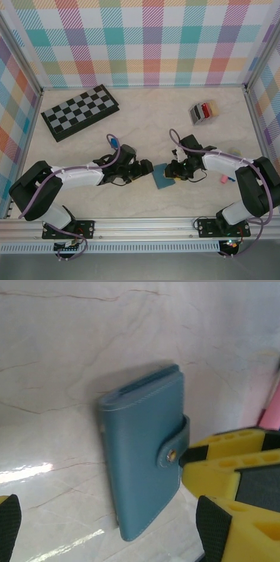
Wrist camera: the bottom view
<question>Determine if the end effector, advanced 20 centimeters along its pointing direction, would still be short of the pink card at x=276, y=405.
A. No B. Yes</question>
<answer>B.</answer>
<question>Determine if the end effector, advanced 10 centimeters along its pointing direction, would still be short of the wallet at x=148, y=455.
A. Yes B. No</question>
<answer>B.</answer>
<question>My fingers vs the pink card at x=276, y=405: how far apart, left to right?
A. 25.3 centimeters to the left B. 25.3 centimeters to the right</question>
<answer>B.</answer>
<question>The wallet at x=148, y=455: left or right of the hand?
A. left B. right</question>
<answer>B.</answer>
